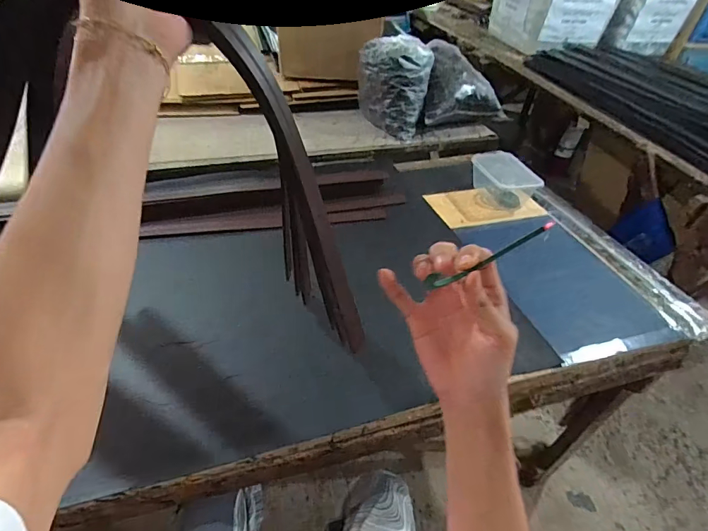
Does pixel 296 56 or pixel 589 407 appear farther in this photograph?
pixel 296 56

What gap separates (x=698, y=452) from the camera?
1506 mm

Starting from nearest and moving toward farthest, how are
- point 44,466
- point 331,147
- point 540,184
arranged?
point 44,466, point 540,184, point 331,147

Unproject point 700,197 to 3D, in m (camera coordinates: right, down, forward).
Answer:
(1.020, -0.201, 1.274)

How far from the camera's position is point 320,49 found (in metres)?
1.424

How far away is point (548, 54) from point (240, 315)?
1.948 meters

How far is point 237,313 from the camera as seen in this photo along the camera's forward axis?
0.782 metres

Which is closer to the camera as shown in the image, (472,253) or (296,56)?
(472,253)

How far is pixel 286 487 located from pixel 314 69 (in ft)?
4.679

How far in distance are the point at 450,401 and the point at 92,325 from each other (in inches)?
10.57

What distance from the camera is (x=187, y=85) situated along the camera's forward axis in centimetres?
133.7

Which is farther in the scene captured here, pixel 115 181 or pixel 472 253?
pixel 472 253

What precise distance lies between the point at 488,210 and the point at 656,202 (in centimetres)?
67.4

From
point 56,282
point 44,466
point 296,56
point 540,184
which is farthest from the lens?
point 296,56

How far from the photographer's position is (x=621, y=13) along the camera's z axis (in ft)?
7.024

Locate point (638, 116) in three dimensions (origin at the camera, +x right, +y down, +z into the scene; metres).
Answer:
(1.063, -0.557, 1.603)

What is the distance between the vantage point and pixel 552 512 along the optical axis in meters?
1.309

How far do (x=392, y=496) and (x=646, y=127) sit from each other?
1619 mm

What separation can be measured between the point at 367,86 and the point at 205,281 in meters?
0.845

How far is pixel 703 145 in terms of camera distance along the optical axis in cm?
138.5

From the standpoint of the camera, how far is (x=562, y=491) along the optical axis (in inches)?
53.20

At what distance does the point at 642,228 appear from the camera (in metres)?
1.385

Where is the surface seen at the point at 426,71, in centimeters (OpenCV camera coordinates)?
(22.4, -60.3, 129.1)
